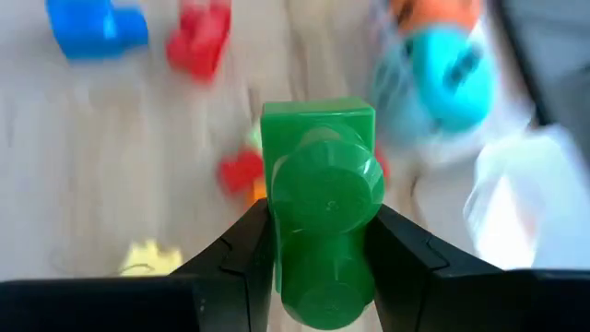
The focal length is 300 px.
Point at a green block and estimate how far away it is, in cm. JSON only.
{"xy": [321, 199], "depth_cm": 7.3}
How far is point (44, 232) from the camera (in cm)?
19.0
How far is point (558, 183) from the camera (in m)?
0.29
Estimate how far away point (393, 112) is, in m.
0.27
